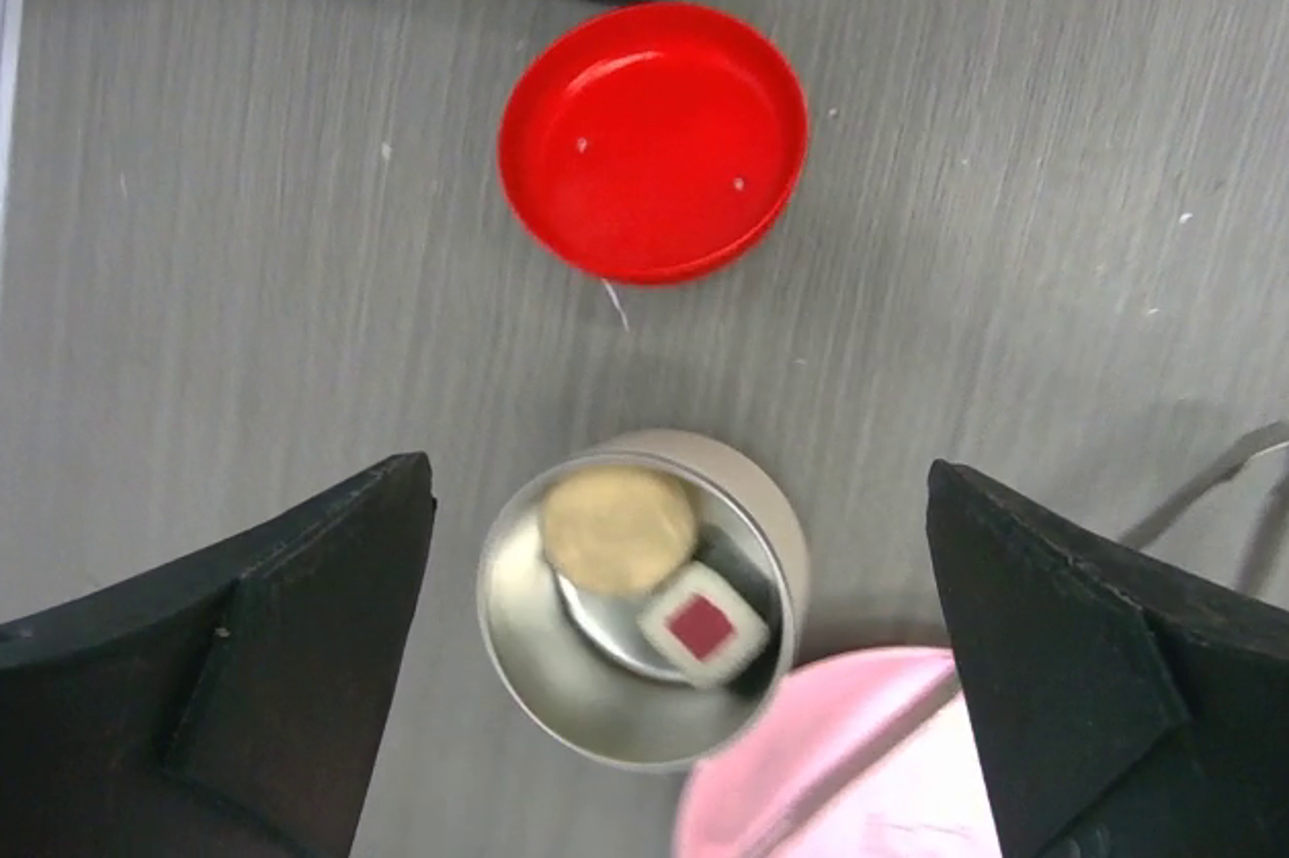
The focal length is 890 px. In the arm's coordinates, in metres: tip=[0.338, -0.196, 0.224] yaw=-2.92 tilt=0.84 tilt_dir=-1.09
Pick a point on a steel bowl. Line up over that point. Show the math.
Steel bowl: at (492, 605)
Where the gripper would land: (830, 382)
Gap right in the picture ≈ -0.117 m
Gap up in the picture ≈ -0.081 m
Picture right, in the arm's axes = (cos(yaw), sin(yaw)) = (cos(-2.92), sin(-2.92)) = (-0.976, -0.220)
Picture up, in the arm's axes = (-sin(yaw), cos(yaw)) = (0.220, -0.976)
Move = gap right × picture right + gap up × picture up = -0.117 × (-0.976, -0.220) + (-0.081) × (0.220, -0.976) = (0.096, 0.105) m
Goal = tip + move = (0.338, -0.196) + (0.096, 0.105) = (0.434, -0.091) m
Distance to move = √(0.096² + 0.105²) = 0.142 m
Lined up before moving (within 0.02 m)? 0.142 ≥ 0.02, so no
